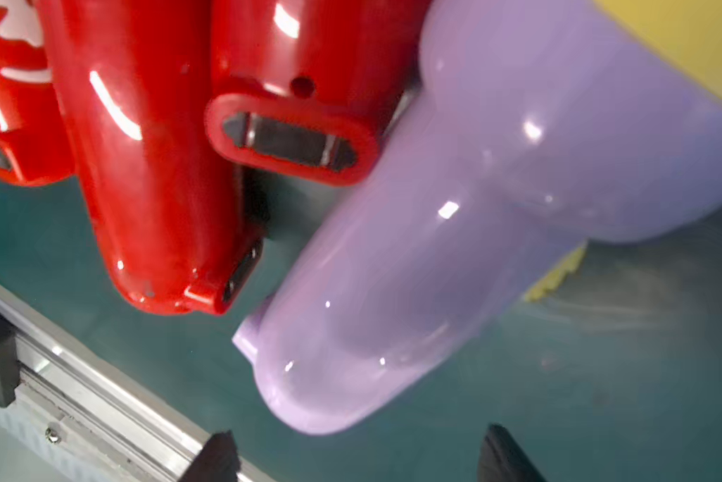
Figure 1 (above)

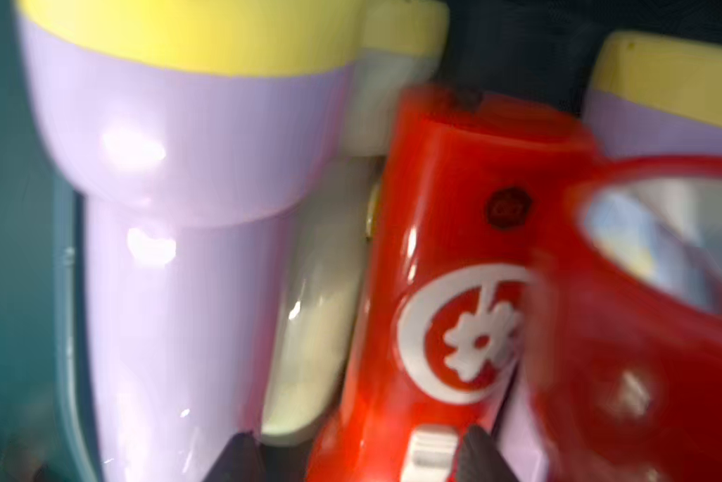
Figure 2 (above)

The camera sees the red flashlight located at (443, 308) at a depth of 87 millimetres.
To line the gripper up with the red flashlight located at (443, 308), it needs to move 14 millimetres to the right.
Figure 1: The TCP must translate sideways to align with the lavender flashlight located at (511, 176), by 17 millimetres to the right.
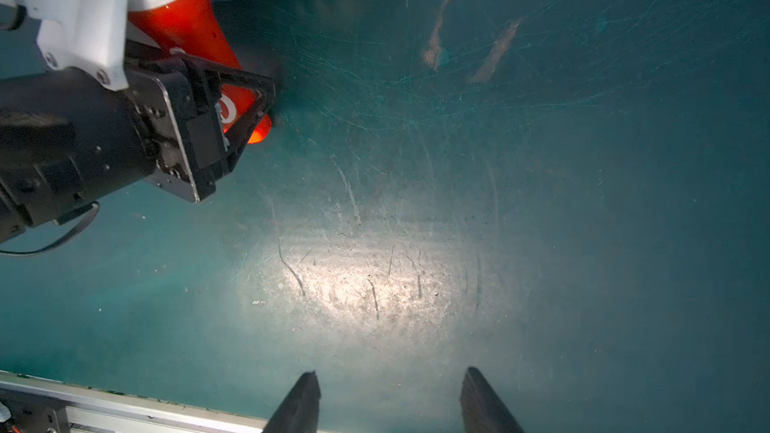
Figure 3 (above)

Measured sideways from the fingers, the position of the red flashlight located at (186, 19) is 109 millimetres to the left.
